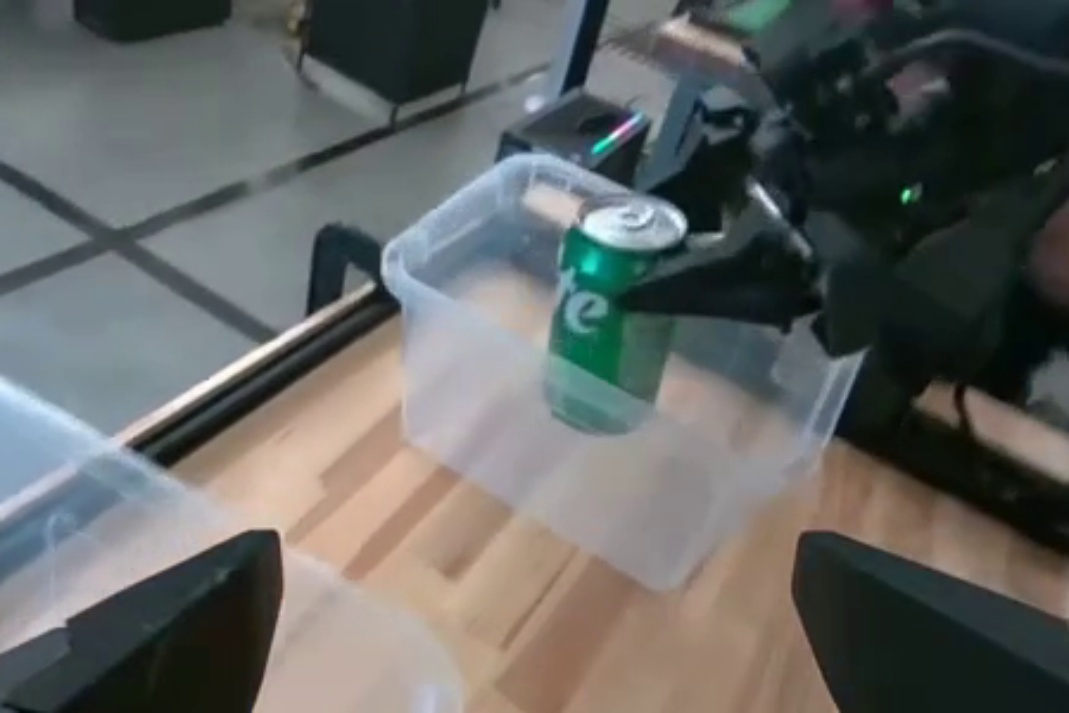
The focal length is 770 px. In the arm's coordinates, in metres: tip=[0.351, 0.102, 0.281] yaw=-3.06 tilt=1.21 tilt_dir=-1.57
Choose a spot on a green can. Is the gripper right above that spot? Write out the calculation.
Green can: pixel (611, 319)
Spot straight below the gripper: below the picture
Gap right in the picture ≈ 0.077 m
Gap up in the picture ≈ 0.257 m
Picture right, in the arm's axes = (cos(yaw), sin(yaw)) = (cos(-3.06), sin(-3.06)) = (-0.997, -0.082)
Picture up, in the arm's axes = (-sin(yaw), cos(yaw)) = (0.082, -0.997)
Move = gap right · picture right + gap up · picture up = 0.077 · (-0.997, -0.082) + 0.257 · (0.082, -0.997) = (-0.056, -0.263) m
Goal = tip + move = (0.351, 0.102) + (-0.056, -0.263) = (0.295, -0.161) m
Distance to move = √((-0.056)² + (-0.263)²) = 0.269 m
Lined up (within 0.02 m)? 0.269 ≥ 0.02, so no
